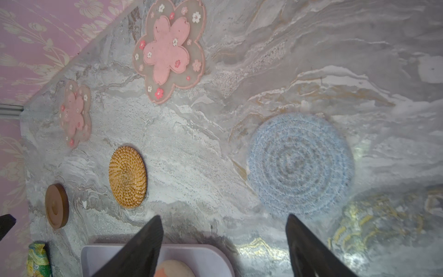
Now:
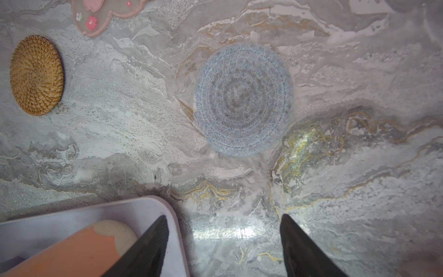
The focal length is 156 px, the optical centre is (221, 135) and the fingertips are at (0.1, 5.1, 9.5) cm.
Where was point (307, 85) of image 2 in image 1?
[369, 156]
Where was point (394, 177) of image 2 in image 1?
out of view
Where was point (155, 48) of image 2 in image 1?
[210, 114]
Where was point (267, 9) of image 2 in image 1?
[318, 79]
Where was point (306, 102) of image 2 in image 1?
[370, 174]
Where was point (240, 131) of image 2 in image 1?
[295, 197]
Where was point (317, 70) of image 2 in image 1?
[381, 141]
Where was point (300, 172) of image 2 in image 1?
[366, 247]
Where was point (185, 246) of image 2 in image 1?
out of view
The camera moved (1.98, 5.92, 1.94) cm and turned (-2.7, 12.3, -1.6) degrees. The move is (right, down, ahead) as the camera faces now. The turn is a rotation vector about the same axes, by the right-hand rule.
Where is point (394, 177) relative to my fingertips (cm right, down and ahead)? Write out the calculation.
Match in image 1: out of view, so can't triangulate
Estimated depth ≈ 13.8 cm
Right of the camera ≈ 15.4 cm
Down from the camera ≈ 3.4 cm
Offset = (right, down, depth) - fingertips = (15.4, 3.4, 13.8) - (0.1, 5.1, 9.5) = (15.3, -1.7, 4.3) cm
If I closed now, would that point be between the fingertips? no
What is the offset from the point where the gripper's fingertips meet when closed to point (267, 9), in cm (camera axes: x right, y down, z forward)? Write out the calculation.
Match in image 1: (318, 79)
Lens distortion: small
Corrected for the turn = (318, 79) rotated by (2.7, -12.3, 1.6) degrees = (279, 79)
Parallax in y = 79 - 9 = 70 px
Pixels from centre = 79 - 135 = -56 px
Depth = (focal length * move down - pixels from centre * move ahead) / parallax = (156 * 5.92 - (-56) * 1.94) / 70 = (923.52 - (-108.64)) / 70 = 1032.16 / 70 = 14.7 cm
Right of the camera ≈ 4.3 cm
Down from the camera ≈ -11.2 cm
Offset = (right, down, depth) - fingertips = (4.3, -11.2, 14.7) - (0.1, 5.1, 9.5) = (4.2, -16.3, 5.2) cm
If I closed now, would that point be between the fingertips? no
